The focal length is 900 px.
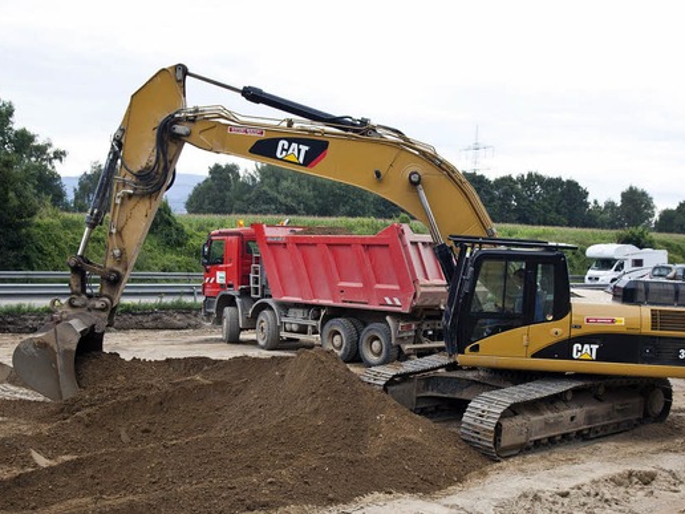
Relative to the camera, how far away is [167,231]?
31747mm

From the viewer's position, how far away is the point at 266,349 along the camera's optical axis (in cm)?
1758

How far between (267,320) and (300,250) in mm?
1942

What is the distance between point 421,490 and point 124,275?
498 centimetres

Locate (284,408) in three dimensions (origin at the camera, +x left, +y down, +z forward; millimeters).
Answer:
(585, 1533, 9109)

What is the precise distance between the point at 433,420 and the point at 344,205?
43786mm

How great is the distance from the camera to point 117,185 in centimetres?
1110

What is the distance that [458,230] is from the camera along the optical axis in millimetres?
11304

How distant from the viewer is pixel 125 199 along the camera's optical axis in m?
11.1

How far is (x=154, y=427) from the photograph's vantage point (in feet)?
29.8

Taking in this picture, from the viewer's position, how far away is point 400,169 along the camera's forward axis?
1131cm

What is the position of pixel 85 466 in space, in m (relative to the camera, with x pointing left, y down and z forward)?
(2.10, 1.72, 7.38)

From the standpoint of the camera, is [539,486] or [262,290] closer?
[539,486]

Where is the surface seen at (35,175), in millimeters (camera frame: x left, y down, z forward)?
(13328, -3513, 39129)

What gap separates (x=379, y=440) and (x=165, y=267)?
22929mm

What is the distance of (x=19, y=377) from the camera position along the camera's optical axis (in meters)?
10.4

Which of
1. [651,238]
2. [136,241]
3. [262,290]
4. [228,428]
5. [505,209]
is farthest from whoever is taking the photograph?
[505,209]

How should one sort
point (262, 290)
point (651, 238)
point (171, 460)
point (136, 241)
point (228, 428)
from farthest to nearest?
point (651, 238)
point (262, 290)
point (136, 241)
point (228, 428)
point (171, 460)

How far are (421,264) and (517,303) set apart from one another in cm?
521

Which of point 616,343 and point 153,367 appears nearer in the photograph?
point 616,343

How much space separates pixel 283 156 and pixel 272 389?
3205 mm

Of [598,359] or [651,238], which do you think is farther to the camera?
[651,238]

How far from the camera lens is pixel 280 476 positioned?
23.6 feet
